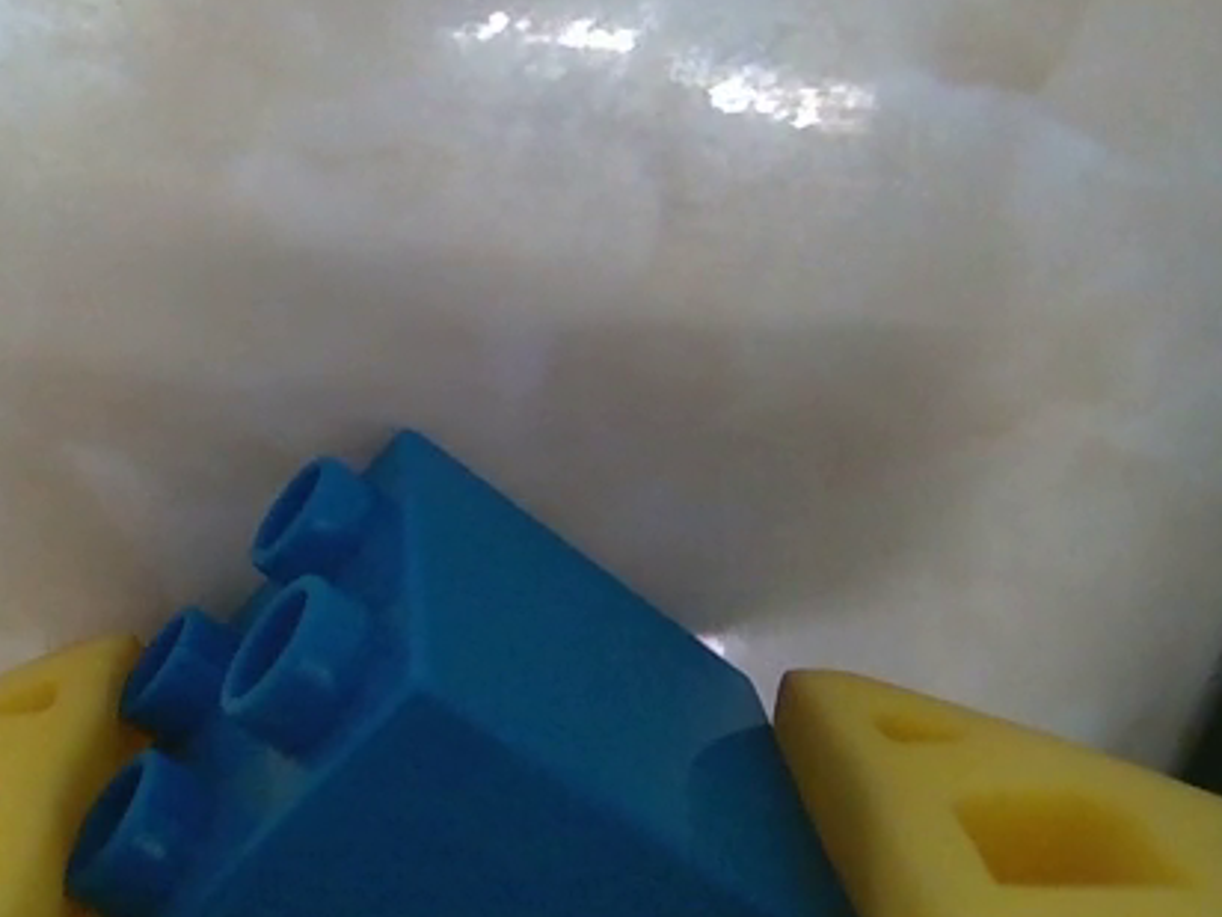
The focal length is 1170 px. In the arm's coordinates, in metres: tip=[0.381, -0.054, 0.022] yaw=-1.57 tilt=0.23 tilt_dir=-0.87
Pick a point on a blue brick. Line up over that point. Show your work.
Blue brick: at (505, 767)
Going straight down, the gripper lands at: (479, 726)
Gap right in the image ≈ -0.003 m
Gap up in the image ≈ 0.018 m (measured parallel to the ground, though from here the point appears below the landing spot)
Image right, in the arm's axes = (cos(yaw), sin(yaw)) = (cos(-1.57), sin(-1.57)) = (0.001, -1.000)
Image up, in the arm's axes = (-sin(yaw), cos(yaw)) = (1.000, 0.001)
Move = gap right × image right + gap up × image up = -0.003 × (0.001, -1.000) + 0.018 × (1.000, 0.001) = (0.018, 0.003) m
Target = tip + move = (0.381, -0.054) + (0.018, 0.003) = (0.399, -0.051) m
Distance to move = √(0.018² + 0.003²) = 0.018 m
Already lined up (within 0.02 m)? 0.018 < 0.02, so yes
